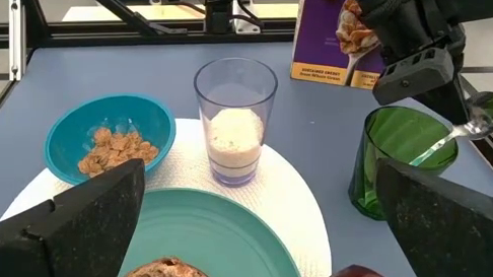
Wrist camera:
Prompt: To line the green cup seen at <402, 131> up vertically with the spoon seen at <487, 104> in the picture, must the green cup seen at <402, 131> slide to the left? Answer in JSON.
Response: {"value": "no"}

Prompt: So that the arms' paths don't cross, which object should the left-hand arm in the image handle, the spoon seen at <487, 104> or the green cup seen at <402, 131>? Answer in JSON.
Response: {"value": "the green cup"}

